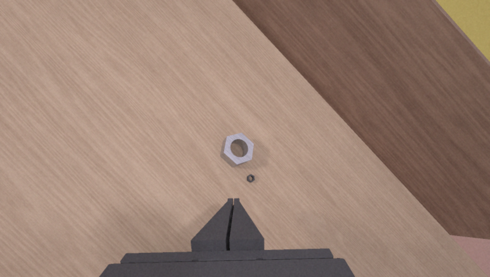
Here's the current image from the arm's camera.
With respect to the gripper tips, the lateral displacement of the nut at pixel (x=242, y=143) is 0.8 cm right.
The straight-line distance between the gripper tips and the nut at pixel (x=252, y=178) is 9.2 cm.
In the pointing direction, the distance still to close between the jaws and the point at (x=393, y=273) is 8.3 cm.
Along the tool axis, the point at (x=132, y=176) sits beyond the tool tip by 4.5 cm.
